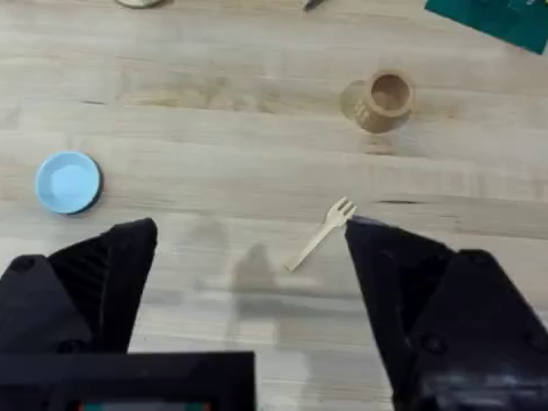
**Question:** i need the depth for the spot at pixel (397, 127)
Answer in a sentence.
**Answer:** I'd estimate 53.4 cm.

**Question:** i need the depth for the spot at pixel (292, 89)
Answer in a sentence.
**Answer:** I'd estimate 53.8 cm.

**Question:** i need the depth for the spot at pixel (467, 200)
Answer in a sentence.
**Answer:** I'd estimate 52.4 cm.

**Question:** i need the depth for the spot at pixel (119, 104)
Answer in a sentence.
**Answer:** I'd estimate 52.7 cm.

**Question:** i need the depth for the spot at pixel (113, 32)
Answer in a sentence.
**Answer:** I'd estimate 54.2 cm.

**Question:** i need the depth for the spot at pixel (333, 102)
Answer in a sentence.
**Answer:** I'd estimate 53.7 cm.

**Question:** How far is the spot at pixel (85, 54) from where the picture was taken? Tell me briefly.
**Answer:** About 53.6 cm from the camera.

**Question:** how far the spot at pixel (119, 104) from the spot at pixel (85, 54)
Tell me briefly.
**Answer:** About 8.7 cm, straight-line.

